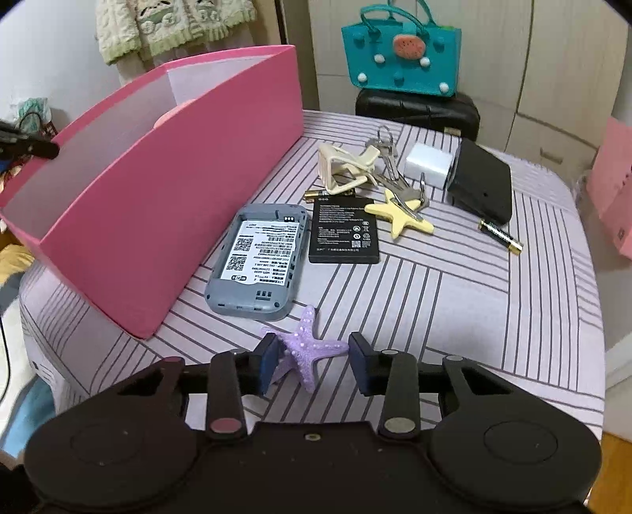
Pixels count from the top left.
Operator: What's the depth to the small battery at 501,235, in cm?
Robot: It's 20.6 cm away.
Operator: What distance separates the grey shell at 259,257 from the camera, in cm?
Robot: Around 21.2 cm.
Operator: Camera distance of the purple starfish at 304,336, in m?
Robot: 0.175 m or so.
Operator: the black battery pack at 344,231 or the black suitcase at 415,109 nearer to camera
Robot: The black battery pack, by the look of it.
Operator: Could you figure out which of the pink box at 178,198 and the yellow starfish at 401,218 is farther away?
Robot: The yellow starfish, I'd say.
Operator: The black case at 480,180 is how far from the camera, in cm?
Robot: It's roughly 22.0 cm from the lens.
